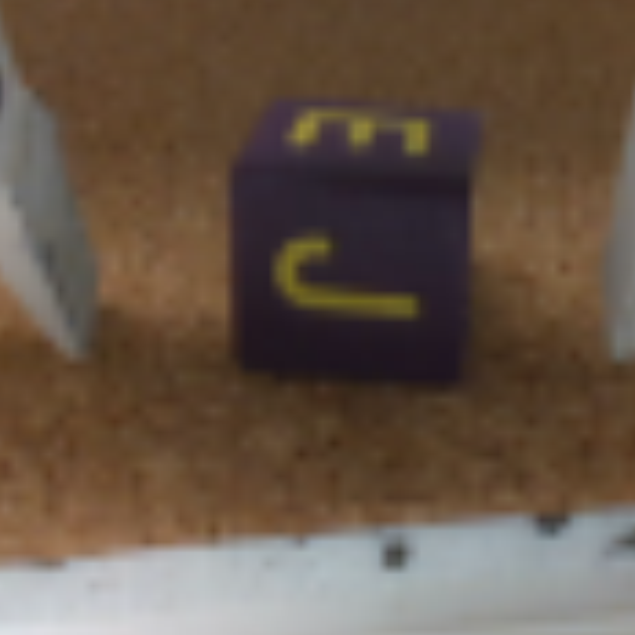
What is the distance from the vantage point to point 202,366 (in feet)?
0.61

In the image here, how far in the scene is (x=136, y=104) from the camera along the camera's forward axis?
0.29m

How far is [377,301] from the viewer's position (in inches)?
6.83

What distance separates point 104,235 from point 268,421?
7.2cm

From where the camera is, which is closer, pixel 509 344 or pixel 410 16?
pixel 509 344

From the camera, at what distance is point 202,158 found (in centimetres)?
26.2

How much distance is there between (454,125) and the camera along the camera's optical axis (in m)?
0.18

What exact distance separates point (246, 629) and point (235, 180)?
0.06m

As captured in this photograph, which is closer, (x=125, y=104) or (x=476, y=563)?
(x=476, y=563)

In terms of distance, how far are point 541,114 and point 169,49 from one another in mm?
111

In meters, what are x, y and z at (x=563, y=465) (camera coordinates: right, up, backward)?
(0.035, -0.021, -0.164)

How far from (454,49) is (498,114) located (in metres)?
0.06

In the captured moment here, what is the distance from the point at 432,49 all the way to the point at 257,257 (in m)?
0.19

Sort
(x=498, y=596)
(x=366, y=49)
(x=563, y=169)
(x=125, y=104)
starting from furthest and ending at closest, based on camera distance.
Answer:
(x=366, y=49) → (x=125, y=104) → (x=563, y=169) → (x=498, y=596)

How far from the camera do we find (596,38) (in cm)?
35.3

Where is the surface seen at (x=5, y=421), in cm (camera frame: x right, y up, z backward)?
(-4.5, -1.5, -17.2)

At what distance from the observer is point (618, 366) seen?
0.612ft

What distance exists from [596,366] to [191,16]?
22.2 cm

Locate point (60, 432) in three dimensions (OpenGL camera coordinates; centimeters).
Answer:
(-3.7, -1.7, -17.0)

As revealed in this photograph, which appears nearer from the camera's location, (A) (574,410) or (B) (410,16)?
(A) (574,410)

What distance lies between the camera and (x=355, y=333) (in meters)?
0.18

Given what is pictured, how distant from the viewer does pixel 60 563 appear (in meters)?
0.15

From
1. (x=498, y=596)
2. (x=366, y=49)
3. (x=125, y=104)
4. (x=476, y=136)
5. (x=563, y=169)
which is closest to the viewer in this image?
(x=498, y=596)
